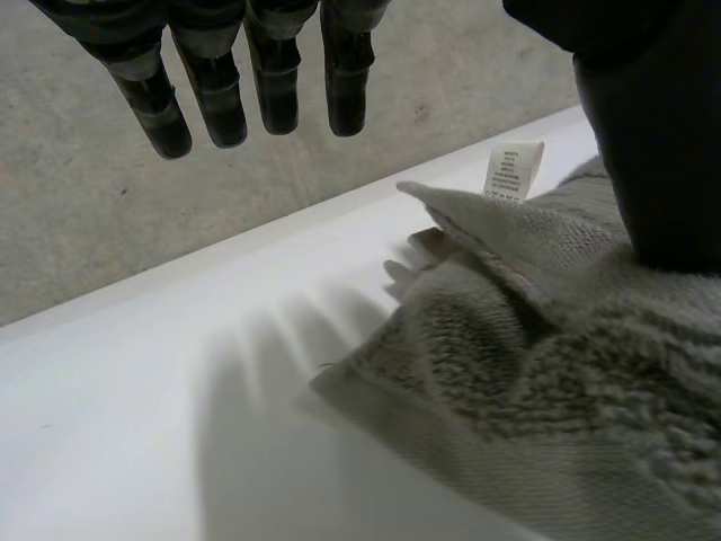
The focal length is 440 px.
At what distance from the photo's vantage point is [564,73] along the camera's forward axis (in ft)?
2.42

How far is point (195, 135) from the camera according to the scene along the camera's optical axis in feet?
1.82

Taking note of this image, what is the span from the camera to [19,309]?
1.724 feet

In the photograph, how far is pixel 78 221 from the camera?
52.9 centimetres

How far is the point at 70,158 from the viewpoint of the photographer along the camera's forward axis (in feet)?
1.68

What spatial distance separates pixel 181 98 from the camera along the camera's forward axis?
0.54 metres

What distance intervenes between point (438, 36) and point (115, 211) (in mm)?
507

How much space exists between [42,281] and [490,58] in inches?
27.40

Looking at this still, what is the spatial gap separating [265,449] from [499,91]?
27.48 inches

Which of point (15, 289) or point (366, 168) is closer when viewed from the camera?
point (15, 289)

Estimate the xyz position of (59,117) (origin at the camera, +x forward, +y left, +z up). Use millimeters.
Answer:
(500, 346, 179)

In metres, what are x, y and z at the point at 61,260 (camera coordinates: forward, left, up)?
(0.532, 0.364, 0.016)

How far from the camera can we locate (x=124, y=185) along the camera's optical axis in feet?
1.77

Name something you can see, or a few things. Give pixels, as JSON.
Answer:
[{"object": "table", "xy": [170, 429]}, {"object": "small white rectangular label", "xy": [512, 170]}]

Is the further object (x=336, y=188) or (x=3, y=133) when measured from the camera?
(x=336, y=188)

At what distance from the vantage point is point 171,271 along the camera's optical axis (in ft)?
1.66

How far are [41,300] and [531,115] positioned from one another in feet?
2.49
